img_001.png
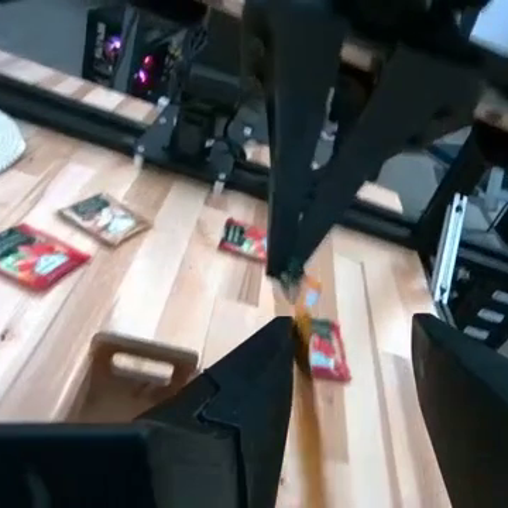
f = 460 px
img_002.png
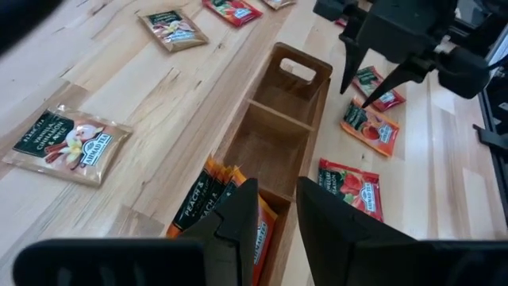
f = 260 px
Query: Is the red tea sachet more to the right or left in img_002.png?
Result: right
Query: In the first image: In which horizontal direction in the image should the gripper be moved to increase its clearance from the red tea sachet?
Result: right
